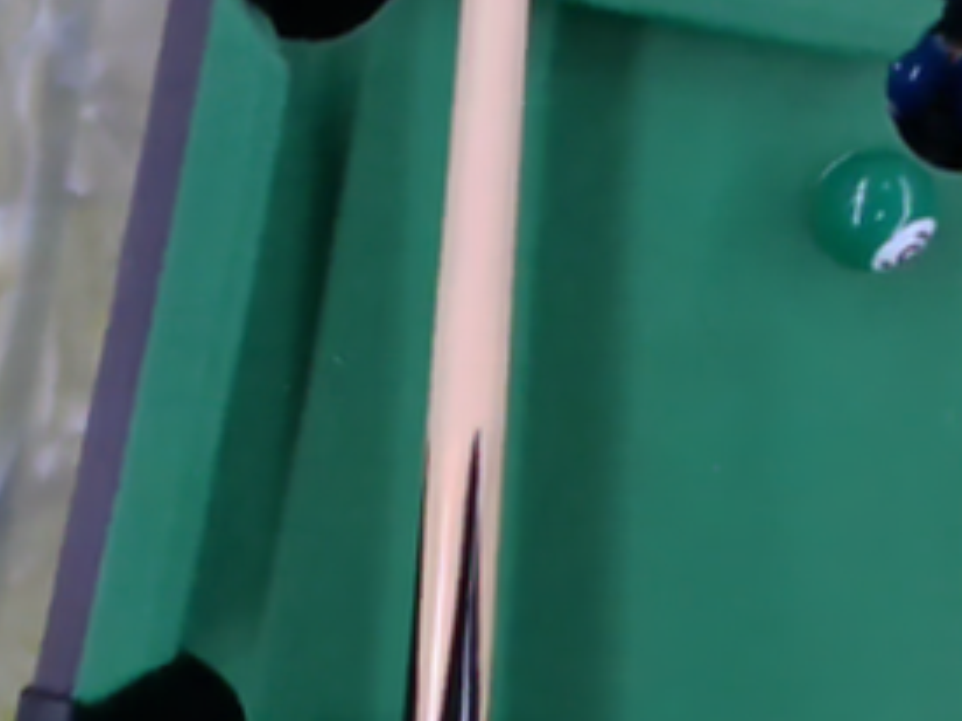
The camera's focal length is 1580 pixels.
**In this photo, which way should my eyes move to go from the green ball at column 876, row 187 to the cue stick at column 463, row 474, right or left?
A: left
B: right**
A

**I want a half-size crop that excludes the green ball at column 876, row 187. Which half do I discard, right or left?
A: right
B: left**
A

